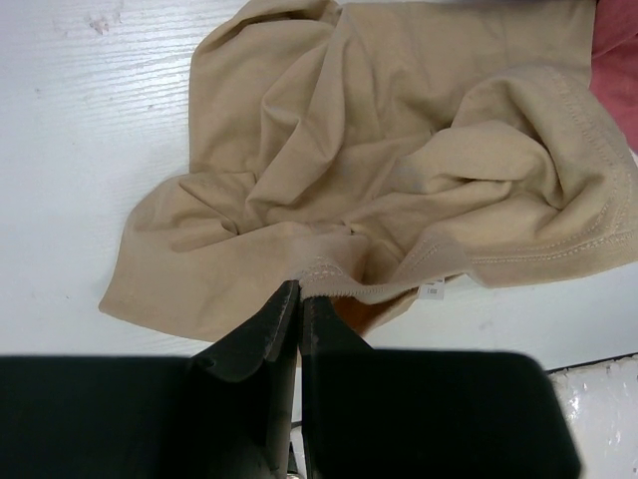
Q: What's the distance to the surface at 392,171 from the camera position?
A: 25.2cm
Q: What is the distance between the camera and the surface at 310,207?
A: 27.6cm
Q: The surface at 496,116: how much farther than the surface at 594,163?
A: 3.3cm
